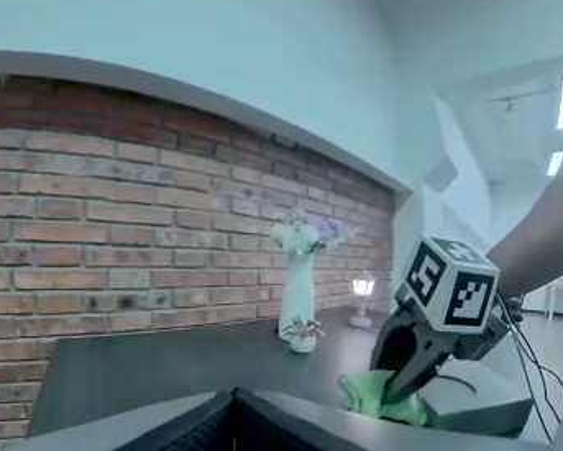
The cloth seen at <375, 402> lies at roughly 23.5 centimeters from the camera.
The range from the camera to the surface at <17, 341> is 33.4 centimeters.
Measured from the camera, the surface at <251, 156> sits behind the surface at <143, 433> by 81.9 centimeters.
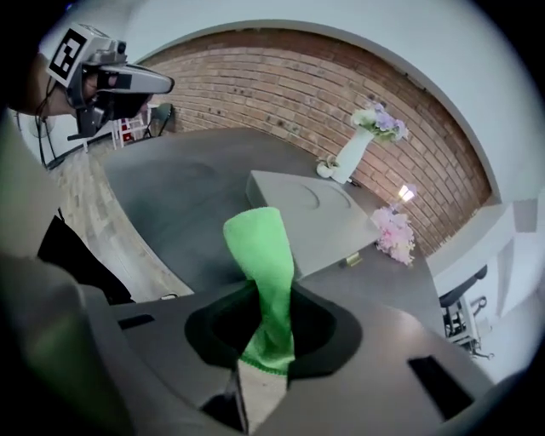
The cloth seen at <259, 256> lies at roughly 9.9 centimeters from the camera.
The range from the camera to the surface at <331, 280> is 17.3 centimeters.
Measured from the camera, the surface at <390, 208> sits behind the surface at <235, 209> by 25.4 centimeters.
